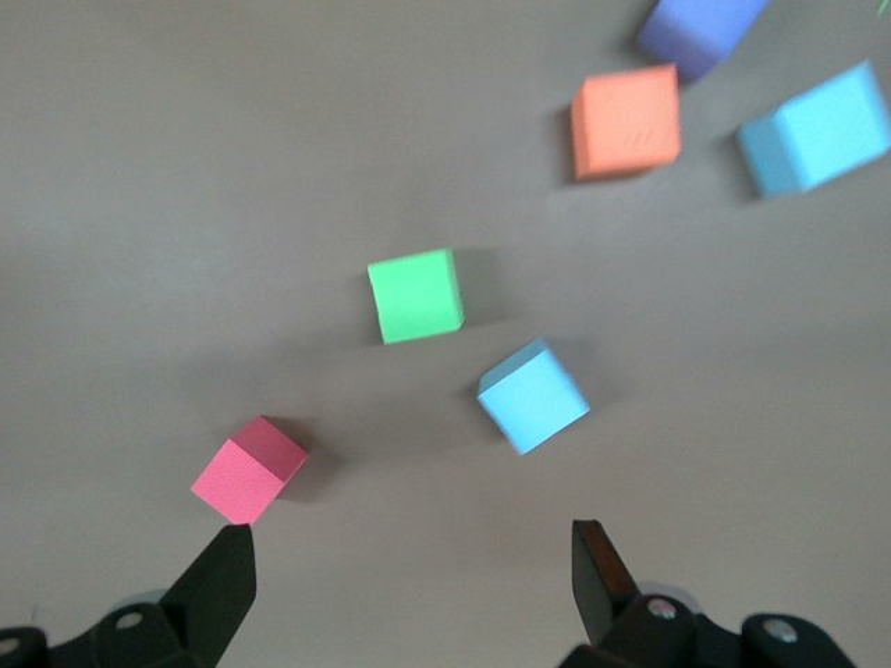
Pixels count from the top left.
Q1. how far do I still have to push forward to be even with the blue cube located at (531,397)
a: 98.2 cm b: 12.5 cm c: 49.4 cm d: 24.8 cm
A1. d

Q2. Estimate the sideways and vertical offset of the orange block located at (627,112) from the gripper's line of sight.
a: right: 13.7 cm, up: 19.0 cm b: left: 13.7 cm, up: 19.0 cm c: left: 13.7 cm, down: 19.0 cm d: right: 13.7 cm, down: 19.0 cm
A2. a

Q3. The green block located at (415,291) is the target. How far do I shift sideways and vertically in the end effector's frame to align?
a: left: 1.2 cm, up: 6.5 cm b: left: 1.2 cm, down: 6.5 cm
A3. a

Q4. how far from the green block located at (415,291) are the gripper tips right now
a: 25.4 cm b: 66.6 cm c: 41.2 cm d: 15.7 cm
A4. a

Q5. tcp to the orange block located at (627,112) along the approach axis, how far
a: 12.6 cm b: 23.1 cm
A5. b

